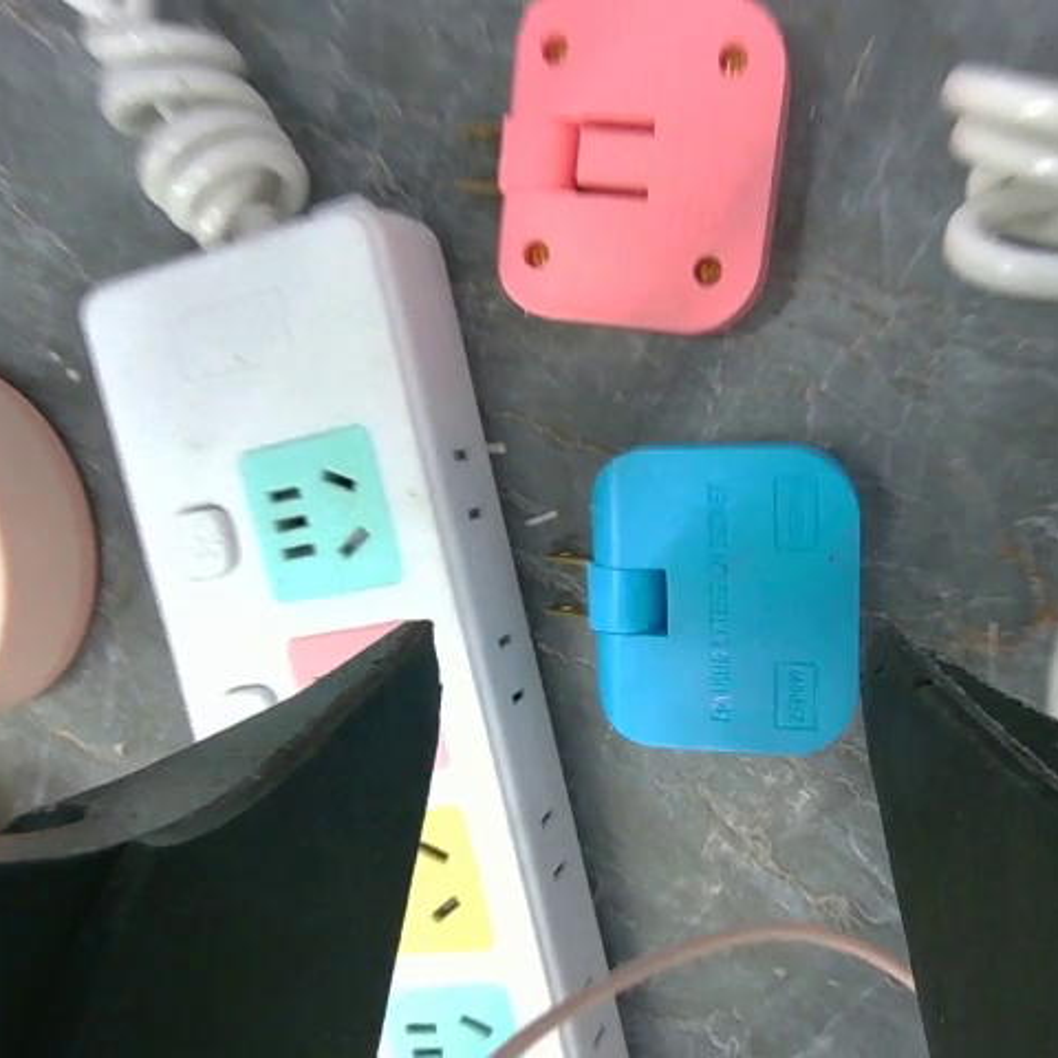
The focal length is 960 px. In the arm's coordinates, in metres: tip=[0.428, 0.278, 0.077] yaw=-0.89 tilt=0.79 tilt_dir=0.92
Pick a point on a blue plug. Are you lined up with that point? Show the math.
Blue plug: pixel (726, 523)
Where the gripper would land if it went straight down: (708, 584)
Error right in the picture ~ 0.004 m
Error up in the picture ~ 0.012 m
Picture right, in the arm's axes = (cos(yaw), sin(yaw)) = (cos(-0.89), sin(-0.89)) = (0.629, -0.777)
Picture up, in the arm's axes = (-sin(yaw), cos(yaw)) = (0.777, 0.629)
Move = error right * picture right + error up * picture up = 0.004 * (0.629, -0.777) + 0.012 * (0.777, 0.629) = (0.012, 0.004) m
New position = tip + move = (0.428, 0.278) + (0.012, 0.004) = (0.440, 0.282) m
Length of the move = sqrt(0.012**2 + 0.004**2) = 0.013 m
Lined up (within 0.02 m)? 0.013 < 0.02, so yes
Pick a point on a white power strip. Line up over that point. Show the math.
White power strip: pixel (272, 347)
Where the gripper would land if it went straight down: (708, 584)
Error right in the picture ~ -0.090 m
Error up in the picture ~ 0.049 m
Picture right, in the arm's axes = (cos(yaw), sin(yaw)) = (cos(-0.89), sin(-0.89)) = (0.629, -0.777)
Picture up, in the arm's axes = (-sin(yaw), cos(yaw)) = (0.777, 0.629)
Move = error right * picture right + error up * picture up = -0.090 * (0.629, -0.777) + 0.049 * (0.777, 0.629) = (-0.019, 0.101) m
New position = tip + move = (0.428, 0.278) + (-0.019, 0.101) = (0.409, 0.379) m
Length of the move = sqrt((-0.019)**2 + 0.101**2) = 0.103 m
Lined up to begin with (within 0.02 m)? 0.103 >= 0.02, so no
